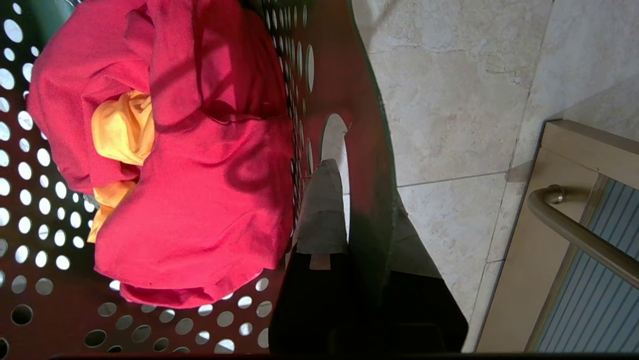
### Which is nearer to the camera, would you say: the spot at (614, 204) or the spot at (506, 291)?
the spot at (614, 204)

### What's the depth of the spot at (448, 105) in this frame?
49.4 cm

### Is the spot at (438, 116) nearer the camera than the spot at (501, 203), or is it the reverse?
the spot at (438, 116)

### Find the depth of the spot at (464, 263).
64.5 cm

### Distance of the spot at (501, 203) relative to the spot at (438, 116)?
23.5 cm

